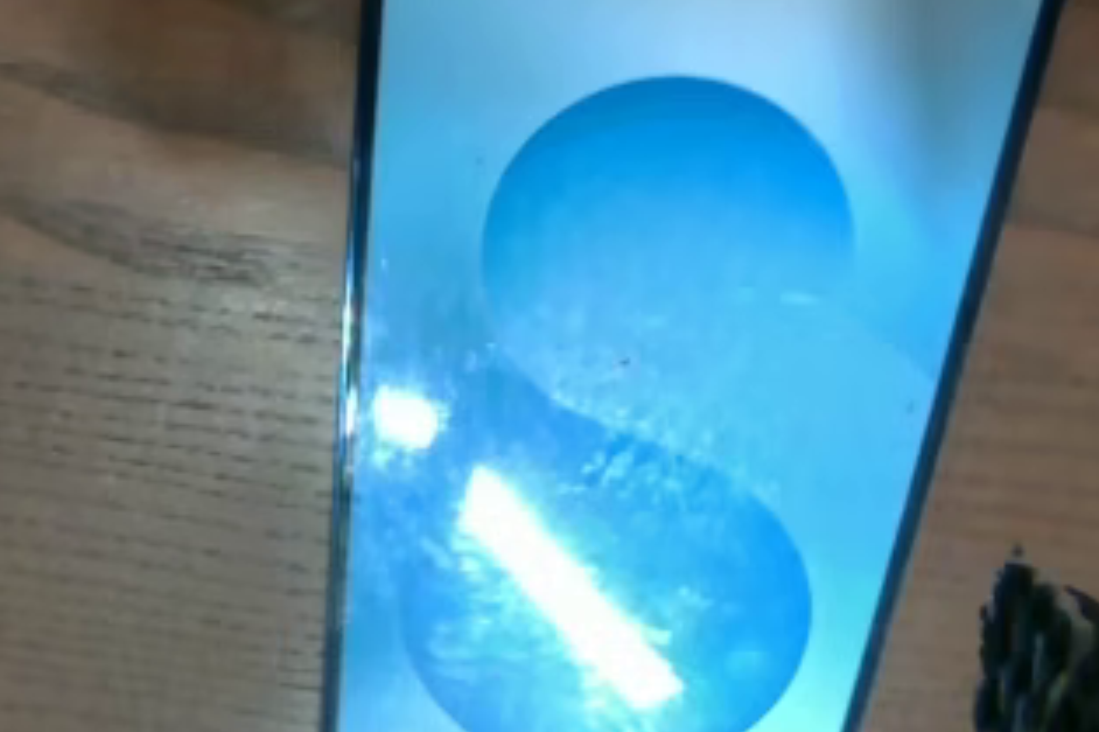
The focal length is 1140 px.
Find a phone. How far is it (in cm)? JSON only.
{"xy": [712, 12], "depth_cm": 12.3}
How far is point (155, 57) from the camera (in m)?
0.14
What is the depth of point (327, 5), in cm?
13.3
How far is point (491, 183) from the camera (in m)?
0.13
